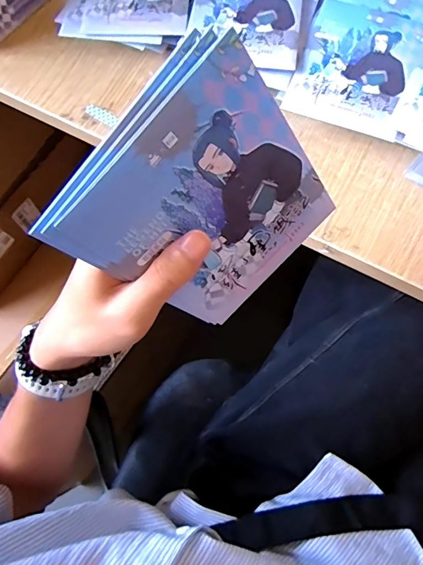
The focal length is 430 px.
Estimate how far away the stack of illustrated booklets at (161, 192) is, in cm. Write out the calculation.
Endpoints: (233, 27), (54, 248)
Actual size ≈ 15.3 cm
Apparent size = √((233 - 54)² + (248 - 27)²) = 284 px
Depth = focal length · actual size / apparent size = 430 · 15.3 / 284 = 23.2 cm
